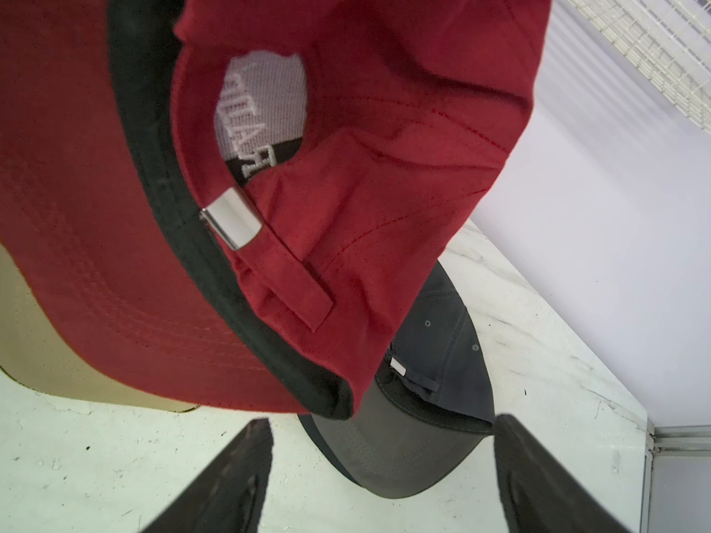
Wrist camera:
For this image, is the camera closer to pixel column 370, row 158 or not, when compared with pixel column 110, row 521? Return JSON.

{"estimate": true}

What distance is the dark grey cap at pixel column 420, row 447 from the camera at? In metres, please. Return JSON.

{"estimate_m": 0.302}

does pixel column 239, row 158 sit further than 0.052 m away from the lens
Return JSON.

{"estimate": true}

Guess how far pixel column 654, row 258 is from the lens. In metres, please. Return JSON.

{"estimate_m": 0.409}

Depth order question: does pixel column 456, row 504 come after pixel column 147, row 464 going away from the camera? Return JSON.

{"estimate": true}

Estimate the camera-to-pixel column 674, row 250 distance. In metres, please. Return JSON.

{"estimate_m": 0.387}

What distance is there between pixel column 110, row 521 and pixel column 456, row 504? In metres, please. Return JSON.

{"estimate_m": 0.320}

